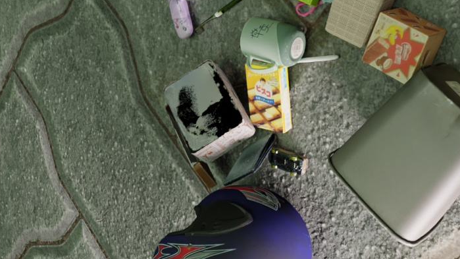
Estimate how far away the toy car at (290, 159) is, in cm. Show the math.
Opposite edges: (268, 154), (306, 168)
True span ≈ 8.3 cm
Span in the image = √((306 − 268)² + (168 − 154)²) = 40 px
Focal length ≈ 600 px
Distance = focal length × true span / span in the image = 600 × 8.3 / 40 = 124.5 cm
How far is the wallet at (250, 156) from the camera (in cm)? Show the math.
Opposite edges: (223, 184), (276, 134)
True span ≈ 14.9 cm
Span in the image = √((276 − 223)² + (184 − 134)²) = 73 px
Distance = focal length × true span / span in the image = 600 × 14.9 / 73 = 122.5 cm
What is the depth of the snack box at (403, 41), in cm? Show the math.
Opposite edges: (371, 32), (433, 61)
True span ≈ 11.5 cm
Span in the image = √((433 − 371)² + (61 − 32)²) = 68 px
Distance = focal length × true span / span in the image = 600 × 11.5 / 68 = 101.5 cm
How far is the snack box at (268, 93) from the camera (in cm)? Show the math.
Opposite edges: (272, 66), (276, 132)
True span ≈ 13.4 cm
Span in the image = √((276 − 272)² + (132 − 66)²) = 66 px
Distance = focal length × true span / span in the image = 600 × 13.4 / 66 = 121.8 cm
